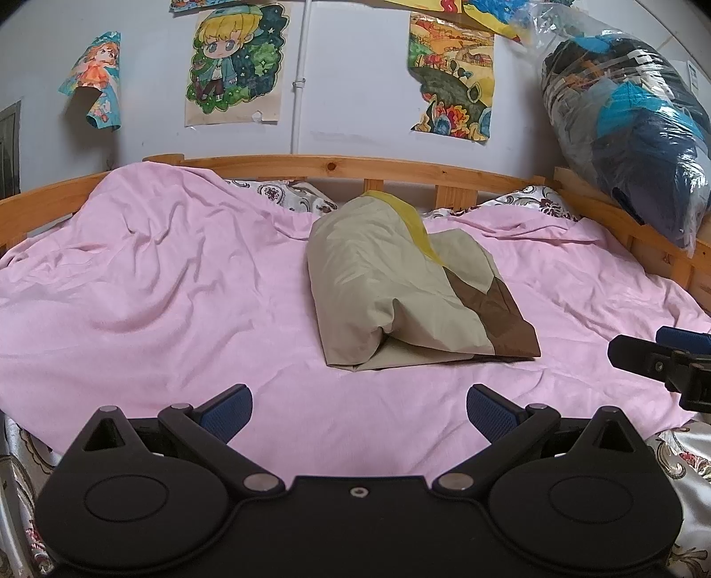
> Given the spot at x=329, y=255 and the spot at x=495, y=118, return the one farther from the camera.
the spot at x=495, y=118
> If I'm looking through this camera, how far away is the spot at x=362, y=276?
34.0cm
> In this photo, does the spot at x=312, y=110 lie less than 200cm from the point the shot was taken from?
yes
> How far off is the spot at x=364, y=376 from whoever took this picture?
33.3cm
